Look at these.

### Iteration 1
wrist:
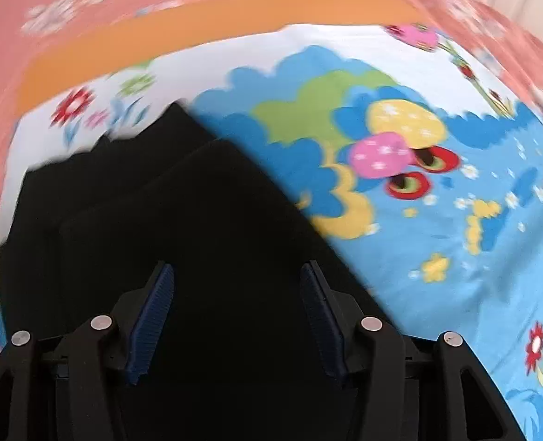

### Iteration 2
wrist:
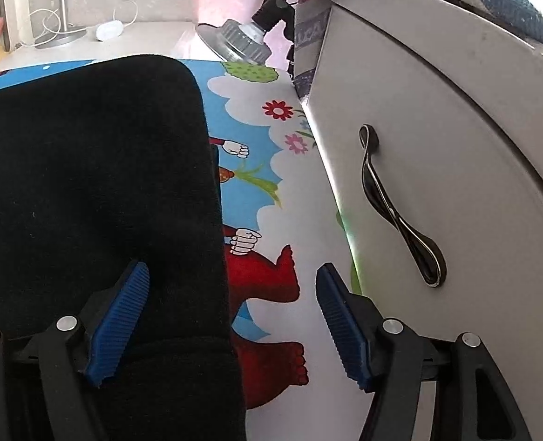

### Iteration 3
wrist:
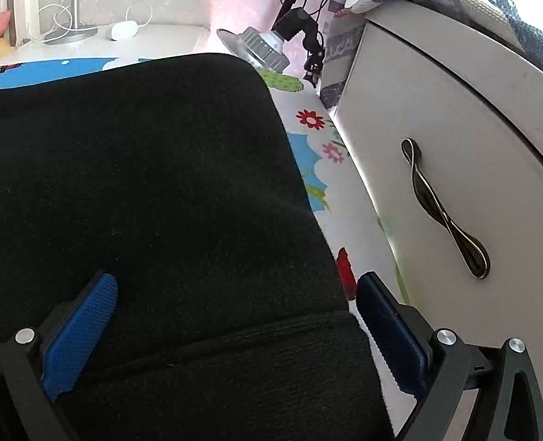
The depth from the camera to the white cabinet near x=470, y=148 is 6.0 in.
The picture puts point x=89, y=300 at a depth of 3.2 in.
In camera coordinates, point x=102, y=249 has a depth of 4.2 in.
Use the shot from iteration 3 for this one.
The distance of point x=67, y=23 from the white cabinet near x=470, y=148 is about 34.4 in.
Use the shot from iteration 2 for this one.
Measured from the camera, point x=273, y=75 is 14.9 in away.
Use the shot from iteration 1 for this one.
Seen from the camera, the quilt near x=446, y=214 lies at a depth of 7.1 in.
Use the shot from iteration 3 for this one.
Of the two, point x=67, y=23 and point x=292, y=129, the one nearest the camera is point x=292, y=129.
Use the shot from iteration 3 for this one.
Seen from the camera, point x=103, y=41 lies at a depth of 18.5 in.
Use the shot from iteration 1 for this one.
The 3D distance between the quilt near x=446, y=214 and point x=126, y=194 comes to 8.2 in.
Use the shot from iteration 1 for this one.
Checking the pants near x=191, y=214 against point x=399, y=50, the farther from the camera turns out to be point x=399, y=50.
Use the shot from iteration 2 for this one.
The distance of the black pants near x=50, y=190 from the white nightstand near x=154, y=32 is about 24.2 in.
